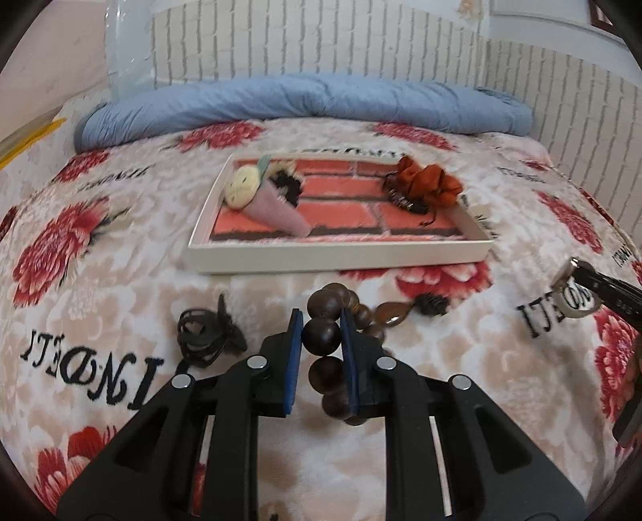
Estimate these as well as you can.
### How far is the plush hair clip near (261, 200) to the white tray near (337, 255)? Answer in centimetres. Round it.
approximately 12 cm

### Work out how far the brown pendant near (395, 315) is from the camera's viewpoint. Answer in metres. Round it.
approximately 0.20 m

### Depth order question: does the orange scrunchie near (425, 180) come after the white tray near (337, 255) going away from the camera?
yes

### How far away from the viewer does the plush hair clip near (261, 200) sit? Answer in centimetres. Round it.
approximately 28 cm

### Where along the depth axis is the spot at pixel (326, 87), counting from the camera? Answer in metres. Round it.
approximately 0.70 m

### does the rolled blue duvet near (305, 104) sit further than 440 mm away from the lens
yes

